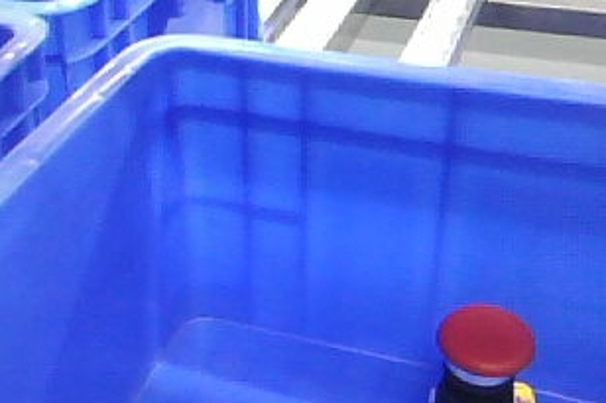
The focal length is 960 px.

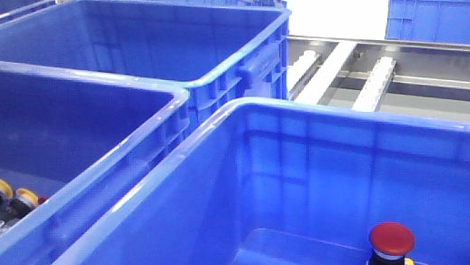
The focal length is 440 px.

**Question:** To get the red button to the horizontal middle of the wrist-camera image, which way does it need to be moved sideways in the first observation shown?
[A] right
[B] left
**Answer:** B

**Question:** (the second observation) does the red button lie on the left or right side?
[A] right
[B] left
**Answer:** A

